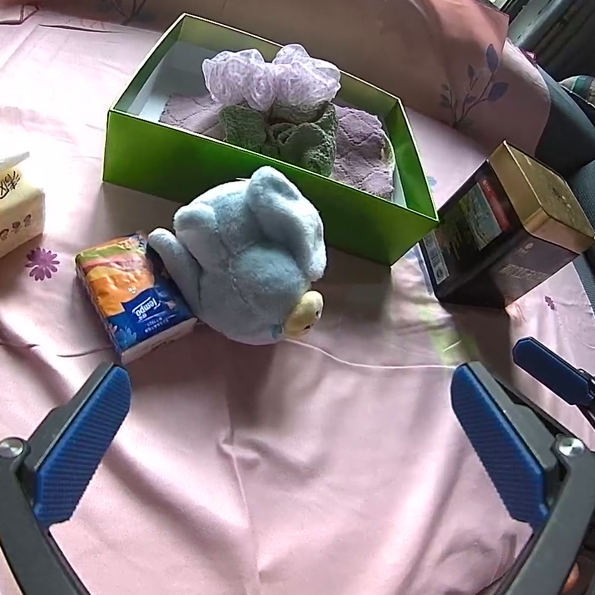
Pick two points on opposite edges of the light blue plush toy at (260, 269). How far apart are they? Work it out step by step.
Real size ~ 9.9 cm
Edge pixels: (207, 190), (302, 331)
Size in pixels = sqrt((302 - 207)**2 + (331 - 190)**2) = 170 px
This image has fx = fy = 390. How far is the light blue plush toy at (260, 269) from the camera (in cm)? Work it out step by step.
Depth = focal length * real size / size in pixels = 390 * 9.9 / 170 = 22.7 cm
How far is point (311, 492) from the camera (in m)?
0.208
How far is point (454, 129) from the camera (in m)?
0.664
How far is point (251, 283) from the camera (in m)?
0.209
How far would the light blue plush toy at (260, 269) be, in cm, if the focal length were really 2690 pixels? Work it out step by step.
Depth = focal length * real size / size in pixels = 2690 * 9.9 / 170 = 156.7 cm
